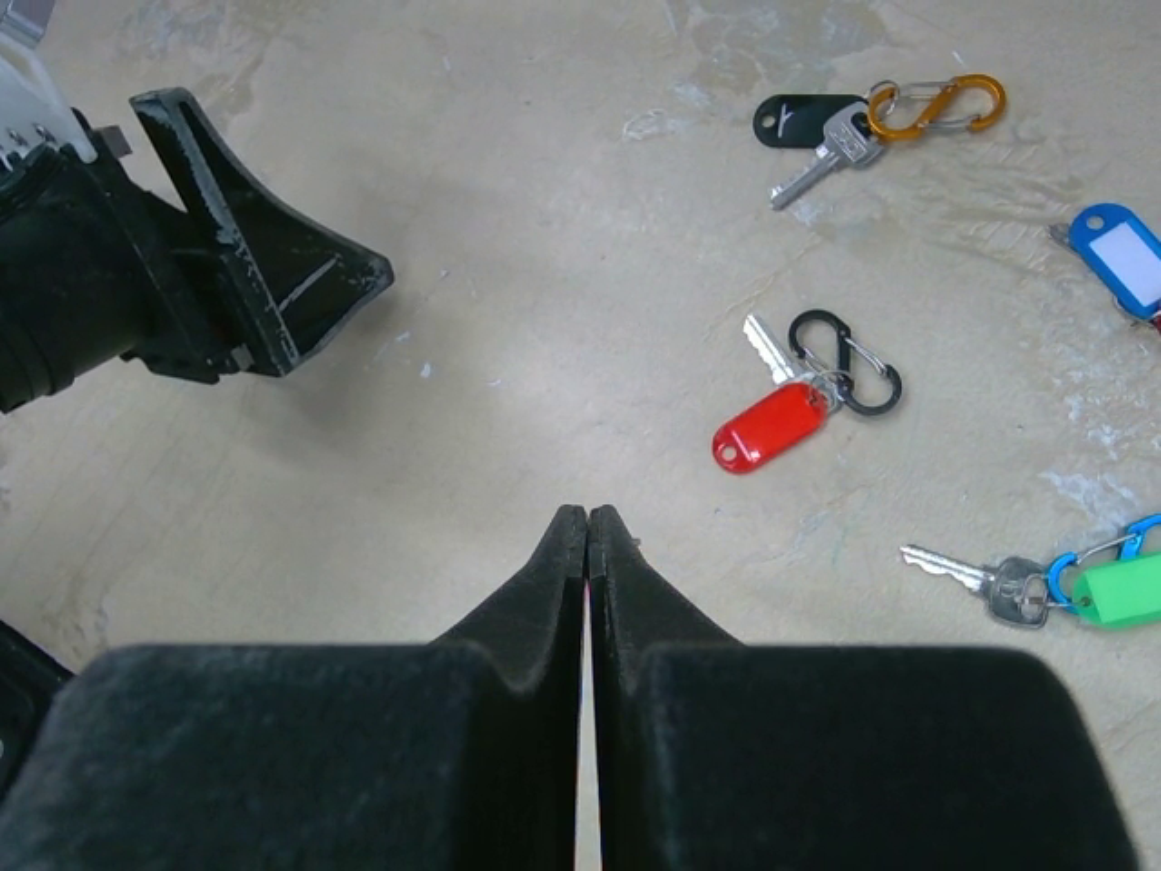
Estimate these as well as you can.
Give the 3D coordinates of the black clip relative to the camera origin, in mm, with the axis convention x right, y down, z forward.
(96, -28, 276)
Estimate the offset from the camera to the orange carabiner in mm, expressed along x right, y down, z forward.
(141, -140, 278)
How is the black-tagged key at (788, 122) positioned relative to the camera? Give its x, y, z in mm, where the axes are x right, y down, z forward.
(82, -136, 299)
